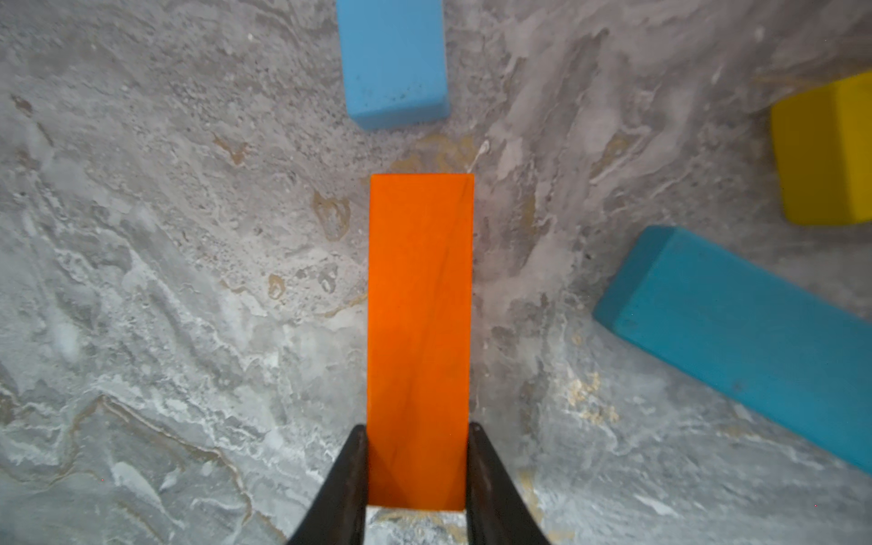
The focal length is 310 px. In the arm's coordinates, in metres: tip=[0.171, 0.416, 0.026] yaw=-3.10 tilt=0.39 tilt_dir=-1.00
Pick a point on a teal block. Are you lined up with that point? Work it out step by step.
Teal block: at (728, 322)
Spot straight below the gripper: (420, 442)
Error right in the picture ~ 0.078 m
Error up in the picture ~ 0.042 m
Picture right, in the arm's axes = (cos(yaw), sin(yaw)) = (cos(-3.10), sin(-3.10)) = (-0.999, -0.042)
Picture up, in the arm's axes = (-sin(yaw), cos(yaw)) = (0.042, -0.999)
Move = error right * picture right + error up * picture up = 0.078 * (-0.999, -0.042) + 0.042 * (0.042, -0.999) = (-0.076, -0.045) m
New position = tip + move = (0.171, 0.416) + (-0.076, -0.045) = (0.095, 0.371) m
Distance to move = sqrt((-0.076)**2 + (-0.045)**2) = 0.088 m
Lined up (within 0.02 m)? 0.088 >= 0.02, so no
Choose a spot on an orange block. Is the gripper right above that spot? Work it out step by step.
Orange block: at (434, 403)
Spot straight below the gripper: (420, 442)
Error right in the picture ~ 0.006 m
Error up in the picture ~ 0.018 m
Picture right, in the arm's axes = (cos(yaw), sin(yaw)) = (cos(-3.10), sin(-3.10)) = (-0.999, -0.042)
Picture up, in the arm's axes = (-sin(yaw), cos(yaw)) = (0.042, -0.999)
Move = error right * picture right + error up * picture up = 0.006 * (-0.999, -0.042) + 0.018 * (0.042, -0.999) = (-0.005, -0.018) m
New position = tip + move = (0.171, 0.416) + (-0.005, -0.018) = (0.166, 0.398) m
Distance to move = sqrt((-0.005)**2 + (-0.018)**2) = 0.019 m
Lined up (within 0.02 m)? 0.019 < 0.02, so yes
